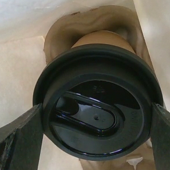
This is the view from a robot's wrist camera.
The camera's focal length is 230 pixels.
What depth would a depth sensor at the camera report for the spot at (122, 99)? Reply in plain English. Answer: The depth is 14.5 cm.
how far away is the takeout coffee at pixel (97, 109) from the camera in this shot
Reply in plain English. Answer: Approximately 15.1 cm.
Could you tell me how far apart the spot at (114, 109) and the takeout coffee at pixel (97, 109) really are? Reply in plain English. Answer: roughly 1.2 cm
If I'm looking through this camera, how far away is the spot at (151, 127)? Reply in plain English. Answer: 14.9 cm or so.
